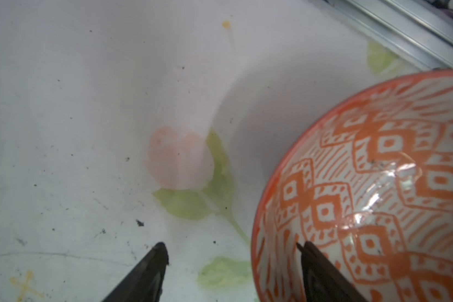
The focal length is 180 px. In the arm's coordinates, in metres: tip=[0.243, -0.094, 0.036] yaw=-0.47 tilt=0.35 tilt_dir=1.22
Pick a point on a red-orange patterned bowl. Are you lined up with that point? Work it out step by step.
Red-orange patterned bowl: pixel (387, 195)
Going straight down, the gripper lands at: (232, 221)
Offset right in the picture ≈ 0.085 m
Offset up in the picture ≈ 0.025 m
Picture right, in the arm's axes = (cos(yaw), sin(yaw)) = (cos(-0.47), sin(-0.47)) = (0.892, -0.453)
Picture up, in the arm's axes = (-sin(yaw), cos(yaw)) = (0.453, 0.892)
Move = offset right · picture right + offset up · picture up = 0.085 · (0.892, -0.453) + 0.025 · (0.453, 0.892) = (0.087, -0.016) m
Goal = tip + move = (0.243, -0.094) + (0.087, -0.016) = (0.330, -0.110) m
Distance to move = √(0.087² + (-0.016)²) = 0.088 m
Lined up (within 0.02 m)? 0.088 ≥ 0.02, so no
